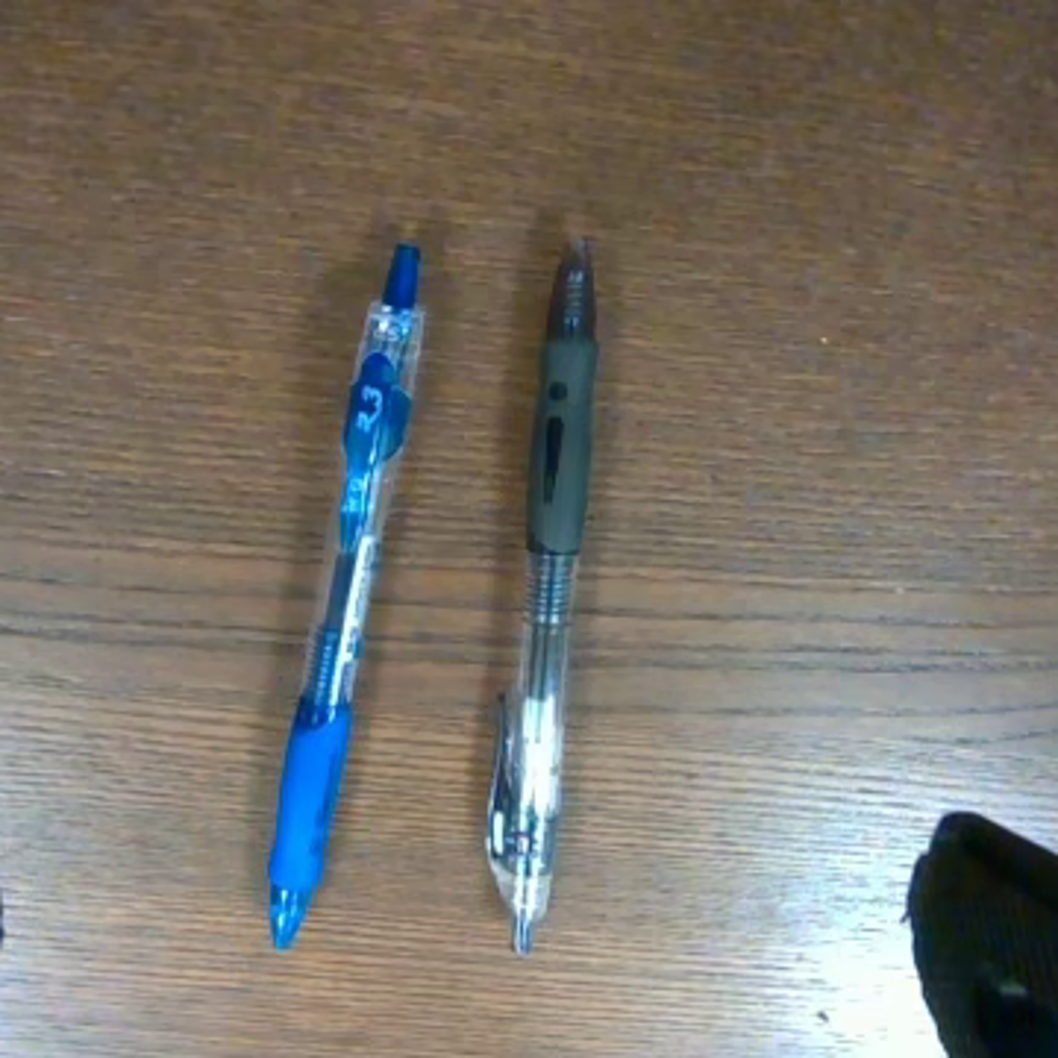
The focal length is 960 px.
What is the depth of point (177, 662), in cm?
19.3
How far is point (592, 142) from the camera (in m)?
0.17
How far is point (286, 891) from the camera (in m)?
0.20
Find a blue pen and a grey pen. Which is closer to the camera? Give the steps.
Blue pen: at (395, 318), depth ≈ 17.1 cm
Grey pen: at (527, 777), depth ≈ 19.2 cm
Comparison: 17.1 < 19.2
Closer to the camera: blue pen
